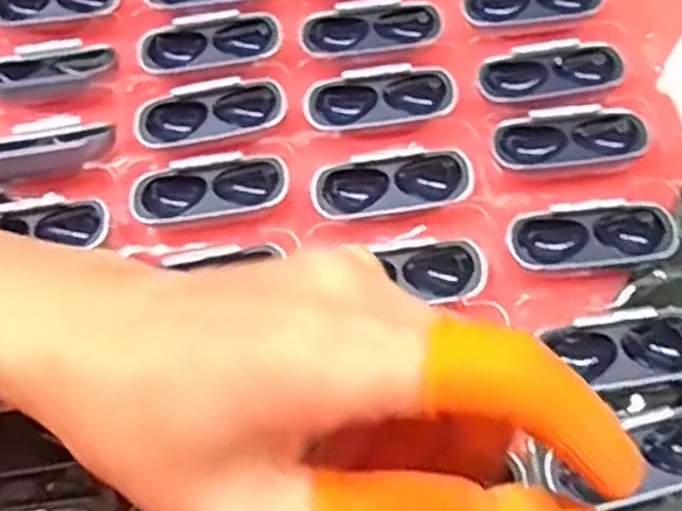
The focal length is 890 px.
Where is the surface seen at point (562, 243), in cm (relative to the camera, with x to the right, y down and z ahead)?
(8.1, -0.5, 32.5)

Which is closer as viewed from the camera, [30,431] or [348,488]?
[348,488]

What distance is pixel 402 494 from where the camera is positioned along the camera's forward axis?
0.20 metres

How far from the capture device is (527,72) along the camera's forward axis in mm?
357

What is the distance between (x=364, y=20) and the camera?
37.4 cm

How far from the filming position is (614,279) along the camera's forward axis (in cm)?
32.4

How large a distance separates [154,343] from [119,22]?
228mm

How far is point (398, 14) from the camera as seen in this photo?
375mm

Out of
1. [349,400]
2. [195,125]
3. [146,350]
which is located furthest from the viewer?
[195,125]

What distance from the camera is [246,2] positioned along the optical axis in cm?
38.2

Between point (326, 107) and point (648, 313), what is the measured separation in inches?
5.86

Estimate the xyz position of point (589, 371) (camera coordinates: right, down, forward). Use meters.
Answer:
(0.085, 0.039, 0.308)

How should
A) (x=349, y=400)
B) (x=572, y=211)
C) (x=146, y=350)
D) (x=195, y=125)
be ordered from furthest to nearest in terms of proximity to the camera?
(x=195, y=125), (x=572, y=211), (x=146, y=350), (x=349, y=400)

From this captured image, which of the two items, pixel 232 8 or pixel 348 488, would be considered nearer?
pixel 348 488

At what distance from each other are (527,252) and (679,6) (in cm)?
13.9

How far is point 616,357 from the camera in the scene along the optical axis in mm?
304

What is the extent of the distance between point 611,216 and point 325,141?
4.43 inches

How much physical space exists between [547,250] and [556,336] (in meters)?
0.04

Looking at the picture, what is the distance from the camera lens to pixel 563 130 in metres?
0.34

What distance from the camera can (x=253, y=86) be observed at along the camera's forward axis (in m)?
0.36

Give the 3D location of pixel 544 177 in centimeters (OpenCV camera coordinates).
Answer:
(7.7, -2.9, 33.3)

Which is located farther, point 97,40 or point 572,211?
point 97,40

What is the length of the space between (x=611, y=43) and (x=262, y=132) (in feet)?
0.49
